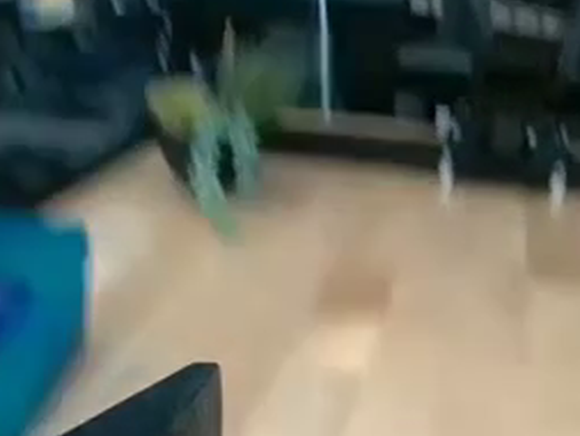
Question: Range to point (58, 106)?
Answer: 361.7 centimetres

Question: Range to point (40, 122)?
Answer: 373.3 centimetres

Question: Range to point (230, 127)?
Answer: 63.9 centimetres

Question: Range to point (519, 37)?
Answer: 53.4 centimetres

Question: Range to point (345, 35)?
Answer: 104.5 centimetres

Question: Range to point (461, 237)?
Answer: 58.6 centimetres

